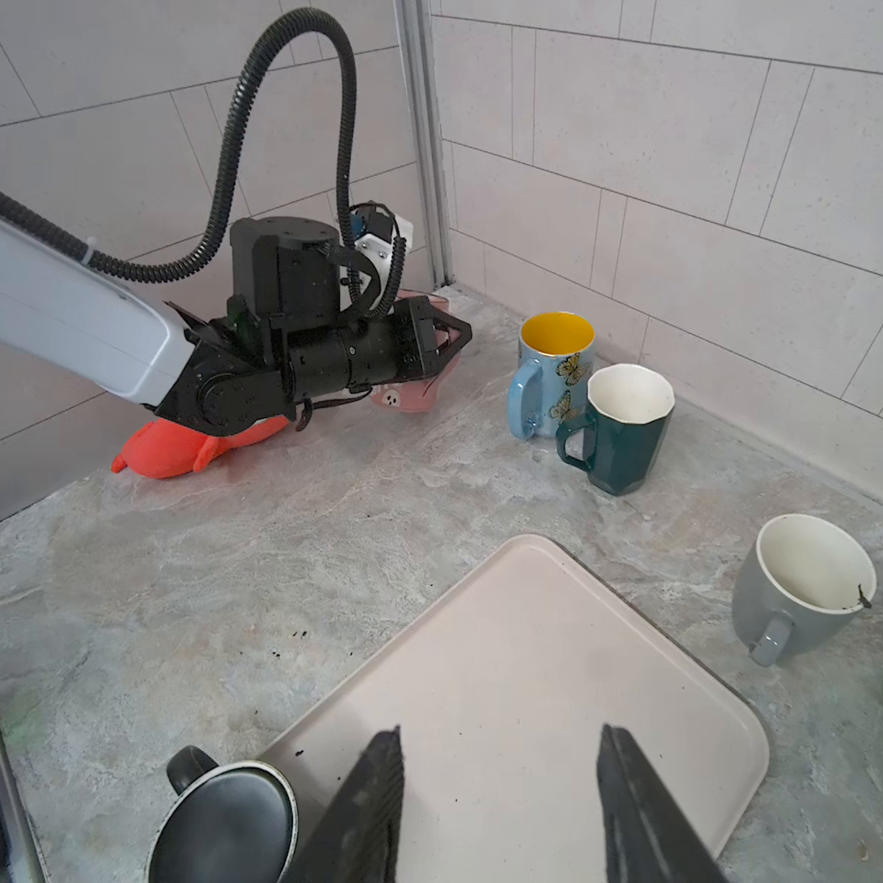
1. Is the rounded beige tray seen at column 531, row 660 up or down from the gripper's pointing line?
Down.
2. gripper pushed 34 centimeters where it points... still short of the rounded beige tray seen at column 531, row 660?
Nope.
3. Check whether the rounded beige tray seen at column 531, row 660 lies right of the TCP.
Yep.
